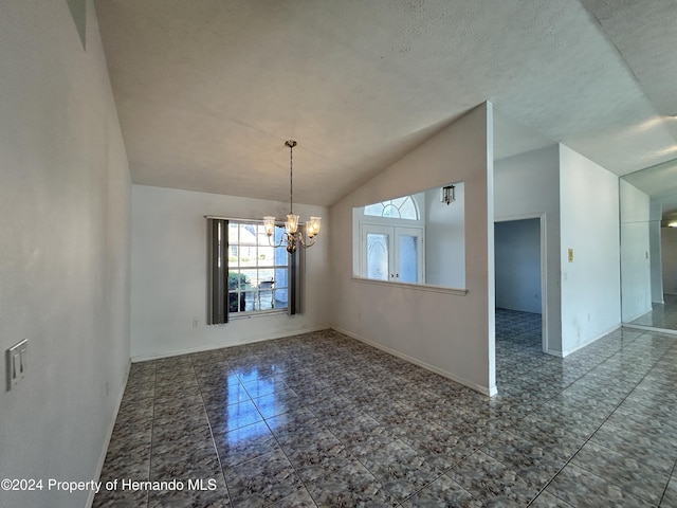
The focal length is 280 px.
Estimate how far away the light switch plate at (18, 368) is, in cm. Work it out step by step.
Endpoints: (27, 339), (7, 391)
Physical size ≈ 16.5 cm
Size in pixels = √((27 - 7)² + (391 - 339)²) = 56 px
Depth = focal length × physical size / size in pixels = 280 × 16.5 / 56 = 82.5 cm
